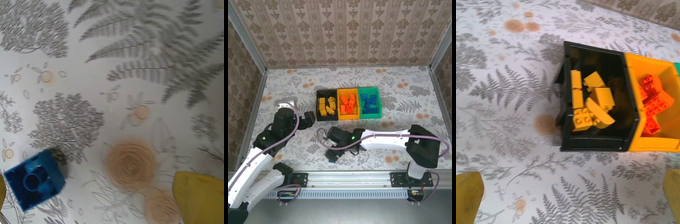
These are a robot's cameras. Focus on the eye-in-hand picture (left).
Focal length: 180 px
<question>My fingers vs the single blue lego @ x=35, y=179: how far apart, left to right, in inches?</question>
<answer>left 1.5 inches</answer>
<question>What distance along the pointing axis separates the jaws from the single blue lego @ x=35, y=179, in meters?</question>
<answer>0.031 meters</answer>
